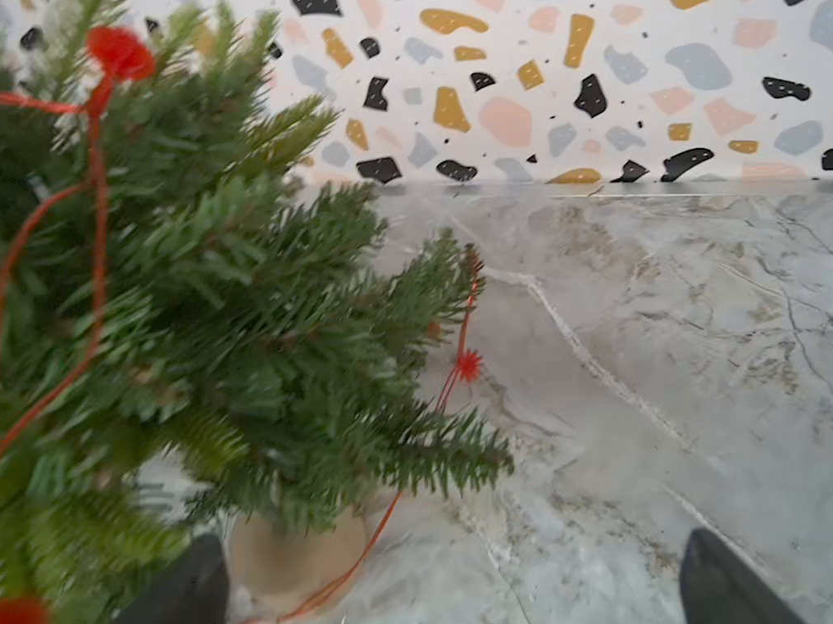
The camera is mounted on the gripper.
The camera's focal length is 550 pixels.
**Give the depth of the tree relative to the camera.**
21.6cm from the camera.

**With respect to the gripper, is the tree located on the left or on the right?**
Left.

